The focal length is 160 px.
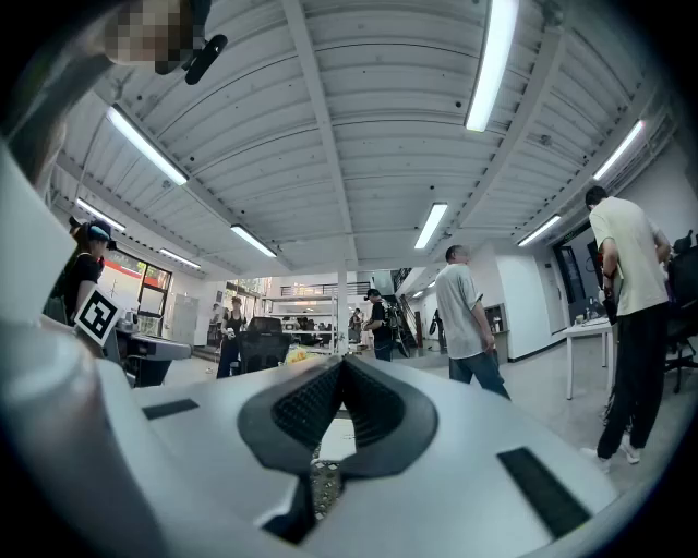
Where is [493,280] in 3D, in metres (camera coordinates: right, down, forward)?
(3.472, 0.128, 3.121)

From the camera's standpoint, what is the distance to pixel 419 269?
15.728ft

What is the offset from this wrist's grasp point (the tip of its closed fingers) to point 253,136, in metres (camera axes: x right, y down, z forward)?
(-0.983, -1.534, 1.199)

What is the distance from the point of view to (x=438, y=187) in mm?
2041

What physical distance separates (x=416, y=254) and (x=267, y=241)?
11.962 feet

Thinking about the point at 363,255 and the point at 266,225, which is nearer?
the point at 266,225

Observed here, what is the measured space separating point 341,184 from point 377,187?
1.899ft

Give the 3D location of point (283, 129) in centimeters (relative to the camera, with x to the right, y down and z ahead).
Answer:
(-64.5, -149.4, 128.8)

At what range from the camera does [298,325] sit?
12.999 ft

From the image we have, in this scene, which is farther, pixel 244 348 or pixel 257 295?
pixel 257 295

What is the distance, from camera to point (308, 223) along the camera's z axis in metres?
2.883

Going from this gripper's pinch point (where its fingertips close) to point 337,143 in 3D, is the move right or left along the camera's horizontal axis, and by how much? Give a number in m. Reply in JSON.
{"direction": "left", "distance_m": 0.087}

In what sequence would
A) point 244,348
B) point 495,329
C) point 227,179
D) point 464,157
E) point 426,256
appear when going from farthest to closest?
point 426,256
point 495,329
point 227,179
point 464,157
point 244,348

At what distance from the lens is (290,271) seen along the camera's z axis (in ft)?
15.282

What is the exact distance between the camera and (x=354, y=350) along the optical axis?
2678 millimetres

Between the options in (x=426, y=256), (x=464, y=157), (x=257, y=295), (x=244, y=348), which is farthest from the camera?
(x=257, y=295)

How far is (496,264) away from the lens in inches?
118.45

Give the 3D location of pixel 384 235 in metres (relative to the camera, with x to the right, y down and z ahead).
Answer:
(0.791, -0.817, 3.314)

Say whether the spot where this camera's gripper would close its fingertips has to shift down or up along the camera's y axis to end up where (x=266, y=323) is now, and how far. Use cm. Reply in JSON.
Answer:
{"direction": "down", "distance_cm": 41.2}

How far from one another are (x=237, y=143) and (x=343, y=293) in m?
3.697

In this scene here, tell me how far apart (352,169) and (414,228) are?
5.777 ft

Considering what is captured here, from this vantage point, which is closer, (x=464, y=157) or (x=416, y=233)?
(x=464, y=157)

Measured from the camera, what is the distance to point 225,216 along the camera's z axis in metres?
2.237

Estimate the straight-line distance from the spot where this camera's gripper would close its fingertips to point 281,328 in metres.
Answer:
1.688

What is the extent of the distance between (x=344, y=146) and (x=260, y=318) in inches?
78.99

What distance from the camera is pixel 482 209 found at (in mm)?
2345

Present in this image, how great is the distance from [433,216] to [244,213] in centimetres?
297.5
